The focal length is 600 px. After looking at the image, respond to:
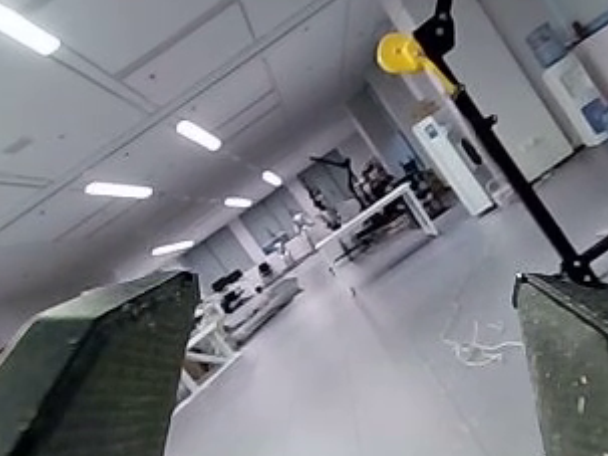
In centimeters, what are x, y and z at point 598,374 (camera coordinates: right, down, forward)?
(3.4, 1.7, 6.8)

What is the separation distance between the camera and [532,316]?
92mm

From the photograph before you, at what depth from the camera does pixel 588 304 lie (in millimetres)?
76

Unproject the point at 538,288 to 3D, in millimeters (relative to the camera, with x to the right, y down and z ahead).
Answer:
(36, 9, 90)

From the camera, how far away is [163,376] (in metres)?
0.088

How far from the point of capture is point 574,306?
0.251 ft

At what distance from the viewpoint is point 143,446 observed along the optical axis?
8.1 cm

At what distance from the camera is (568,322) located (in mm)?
77

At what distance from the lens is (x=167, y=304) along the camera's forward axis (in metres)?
0.090

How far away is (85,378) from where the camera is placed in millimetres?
66

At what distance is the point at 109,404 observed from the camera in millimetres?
71
